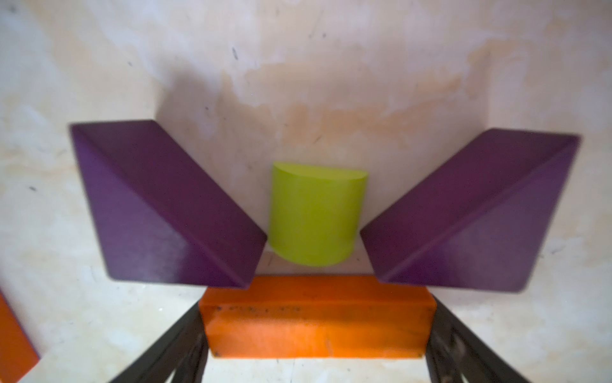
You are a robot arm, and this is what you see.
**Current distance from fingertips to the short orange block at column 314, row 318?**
1.6 centimetres in a straight line.

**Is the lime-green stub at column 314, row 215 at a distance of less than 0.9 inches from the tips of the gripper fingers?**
no

